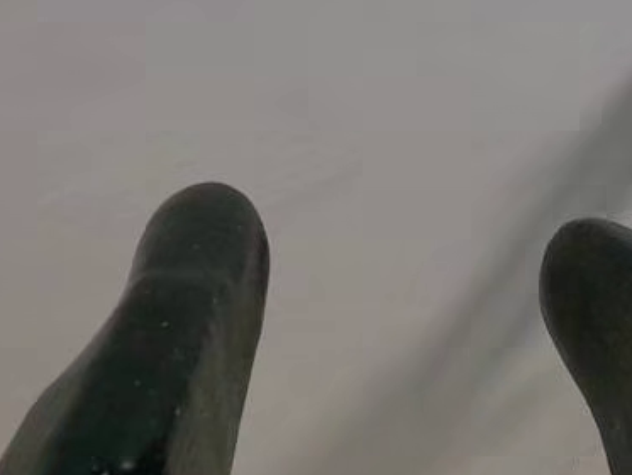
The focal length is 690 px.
Operator: Along the viewing direction, how far away is the spot at <605, 60>? A rough figure will do.
Robot: Around 25 cm.
Operator: Along the viewing direction, how far away is the spot at <571, 255>? A rough figure will do.
Robot: Around 10 cm.
Operator: Which of these is closer to the viewer: the spot at <470, 273> or the spot at <475, 418>?
Robot: The spot at <470, 273>.
Operator: What distance separates the spot at <361, 4> from the camera? A rough figure will do.
Robot: Around 21 cm.
Operator: Distance from the spot at <571, 255> to the spot at <444, 340>? A rough figure will do.
Robot: Around 27 cm.
